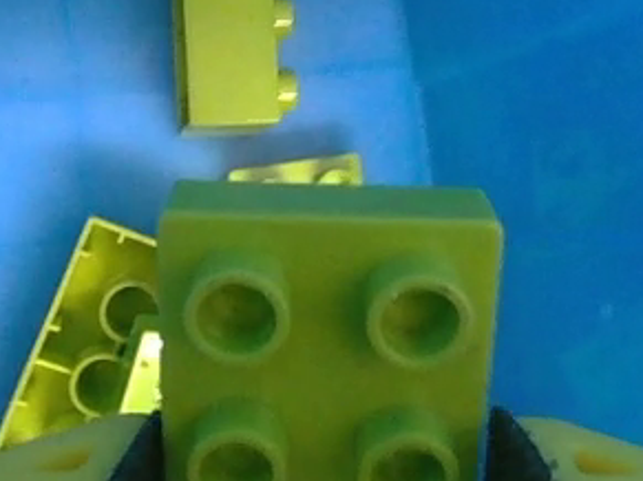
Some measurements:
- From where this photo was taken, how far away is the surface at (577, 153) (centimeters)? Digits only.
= 15.1
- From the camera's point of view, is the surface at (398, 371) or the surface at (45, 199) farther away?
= surface at (45, 199)
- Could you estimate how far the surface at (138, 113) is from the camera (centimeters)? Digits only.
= 20.2
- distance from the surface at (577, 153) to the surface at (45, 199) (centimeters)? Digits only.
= 11.9
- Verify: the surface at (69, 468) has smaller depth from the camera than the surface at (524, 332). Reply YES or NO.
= YES
